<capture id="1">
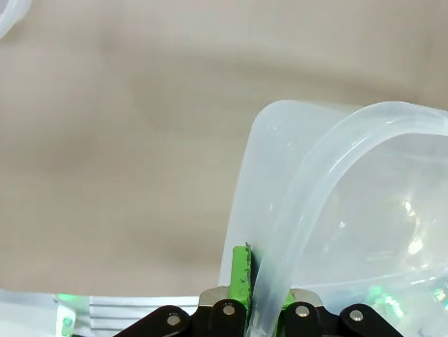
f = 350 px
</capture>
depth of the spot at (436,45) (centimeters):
38.4
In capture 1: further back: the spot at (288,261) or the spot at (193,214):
spot at (193,214)
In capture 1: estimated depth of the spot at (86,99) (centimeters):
30.3
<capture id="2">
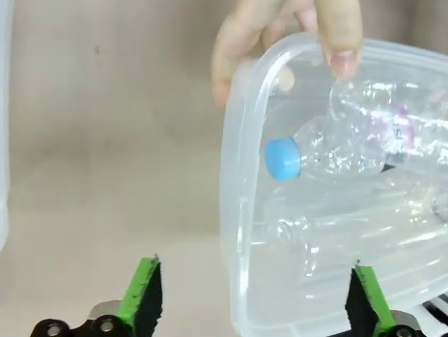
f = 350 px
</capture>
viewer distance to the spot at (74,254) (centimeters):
36.0
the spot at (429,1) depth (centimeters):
40.8
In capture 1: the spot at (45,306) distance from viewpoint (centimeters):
47.5
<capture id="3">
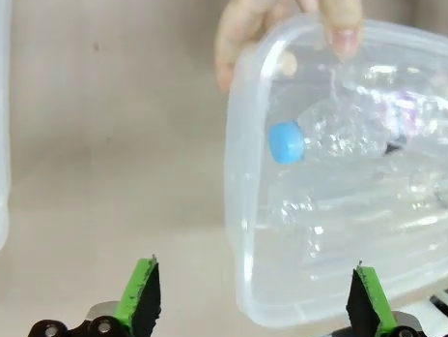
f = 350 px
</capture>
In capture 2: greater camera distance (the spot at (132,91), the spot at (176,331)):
spot at (176,331)
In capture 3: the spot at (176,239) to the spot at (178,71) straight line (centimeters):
18.6
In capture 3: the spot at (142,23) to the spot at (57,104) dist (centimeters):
11.3
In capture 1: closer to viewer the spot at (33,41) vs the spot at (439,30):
spot at (33,41)
